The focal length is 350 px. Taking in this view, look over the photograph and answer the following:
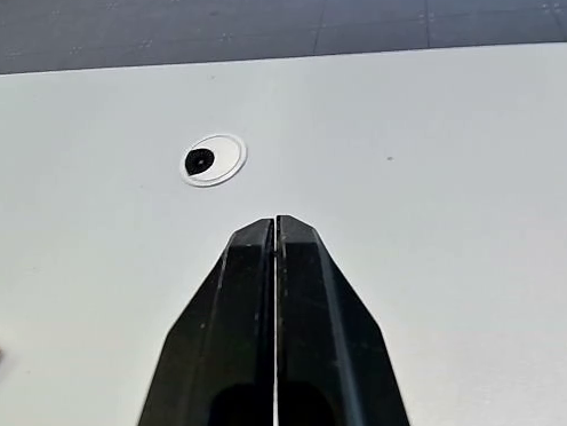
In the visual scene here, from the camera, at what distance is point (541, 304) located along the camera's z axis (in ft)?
0.632

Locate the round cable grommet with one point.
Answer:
(214, 162)

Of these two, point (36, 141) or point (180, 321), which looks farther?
point (36, 141)

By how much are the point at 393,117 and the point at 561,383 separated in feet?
0.651

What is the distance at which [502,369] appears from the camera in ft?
0.589

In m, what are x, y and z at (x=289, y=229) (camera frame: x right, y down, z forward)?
(0.002, 0.004, 0.084)

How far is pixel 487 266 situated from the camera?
0.208 metres

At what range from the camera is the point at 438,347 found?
7.46 inches

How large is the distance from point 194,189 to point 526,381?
0.239 m

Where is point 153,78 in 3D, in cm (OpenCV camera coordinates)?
(-14.4, -14.9, 37.8)

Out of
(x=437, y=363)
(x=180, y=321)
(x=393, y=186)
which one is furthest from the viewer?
(x=393, y=186)

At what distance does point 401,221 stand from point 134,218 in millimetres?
202

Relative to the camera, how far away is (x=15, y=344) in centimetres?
22.9

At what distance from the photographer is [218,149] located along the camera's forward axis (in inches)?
11.75

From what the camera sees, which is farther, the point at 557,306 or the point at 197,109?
the point at 197,109

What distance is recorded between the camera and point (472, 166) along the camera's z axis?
24.7cm

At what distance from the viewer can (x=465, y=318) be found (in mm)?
195

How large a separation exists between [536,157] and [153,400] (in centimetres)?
27.5
